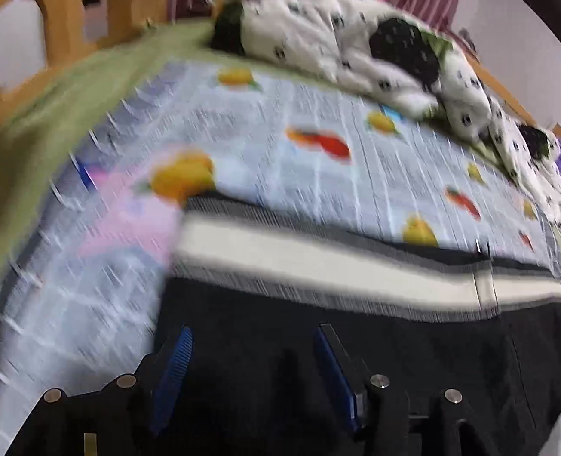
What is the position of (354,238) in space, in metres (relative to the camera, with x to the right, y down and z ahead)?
(0.052, 0.007, 0.181)

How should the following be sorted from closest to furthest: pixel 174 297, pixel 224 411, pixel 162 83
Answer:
pixel 224 411
pixel 174 297
pixel 162 83

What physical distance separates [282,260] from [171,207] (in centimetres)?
10.3

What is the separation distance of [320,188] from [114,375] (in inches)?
9.09

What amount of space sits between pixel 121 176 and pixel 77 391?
0.18 m

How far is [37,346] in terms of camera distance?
0.332ft

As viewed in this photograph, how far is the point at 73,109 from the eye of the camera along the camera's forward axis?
0.851 ft

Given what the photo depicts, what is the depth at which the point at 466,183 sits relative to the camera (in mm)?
391

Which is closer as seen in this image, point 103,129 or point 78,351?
point 78,351

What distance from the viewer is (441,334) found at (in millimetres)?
158

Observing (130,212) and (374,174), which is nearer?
(130,212)

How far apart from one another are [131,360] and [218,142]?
21.8 cm

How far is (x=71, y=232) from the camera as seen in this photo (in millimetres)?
160

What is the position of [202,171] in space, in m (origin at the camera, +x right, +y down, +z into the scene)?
(-0.070, -0.053, 0.230)

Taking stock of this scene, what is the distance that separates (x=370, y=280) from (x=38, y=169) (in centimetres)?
33.0

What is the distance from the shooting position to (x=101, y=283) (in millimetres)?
145

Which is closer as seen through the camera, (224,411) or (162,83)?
(224,411)

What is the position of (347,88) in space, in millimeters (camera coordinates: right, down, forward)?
(141, -289, 480)

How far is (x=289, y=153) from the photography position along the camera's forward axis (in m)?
0.28

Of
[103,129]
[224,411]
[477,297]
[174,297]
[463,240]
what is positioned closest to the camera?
[224,411]

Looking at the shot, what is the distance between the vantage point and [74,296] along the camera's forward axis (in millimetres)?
133

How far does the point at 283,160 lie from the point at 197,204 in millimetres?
130

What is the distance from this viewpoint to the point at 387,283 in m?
0.17
